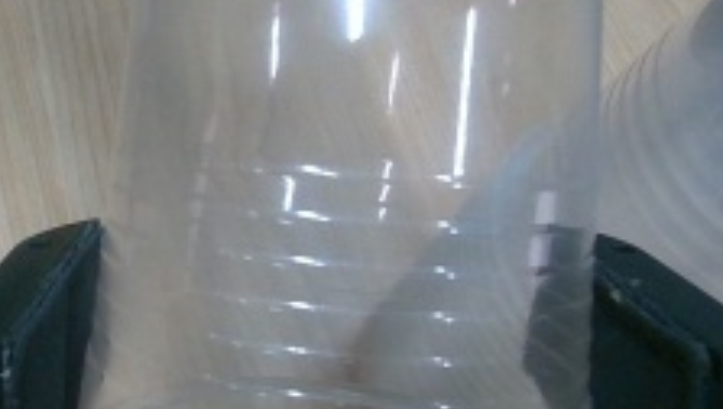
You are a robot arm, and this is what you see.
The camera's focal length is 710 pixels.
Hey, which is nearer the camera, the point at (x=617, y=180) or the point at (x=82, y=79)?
Between the point at (x=617, y=180) and the point at (x=82, y=79), the lens is nearest to the point at (x=617, y=180).

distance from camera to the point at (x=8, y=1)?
Seen from the camera, the point at (x=8, y=1) lies at a depth of 0.258 m.

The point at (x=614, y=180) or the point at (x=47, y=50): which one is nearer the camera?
For the point at (x=614, y=180) versus the point at (x=47, y=50), closer to the camera is the point at (x=614, y=180).

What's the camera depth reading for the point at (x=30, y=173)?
The depth of the point at (x=30, y=173) is 0.225 m.

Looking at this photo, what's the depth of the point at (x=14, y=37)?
The point at (x=14, y=37) has a depth from the camera of 0.250 m.

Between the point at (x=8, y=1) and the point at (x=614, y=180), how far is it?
The estimated distance from the point at (x=8, y=1) to the point at (x=614, y=180) is 0.239 m.

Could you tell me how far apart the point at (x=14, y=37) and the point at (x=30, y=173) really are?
The point at (x=30, y=173) lies at a distance from the point at (x=14, y=37) of about 0.061 m.

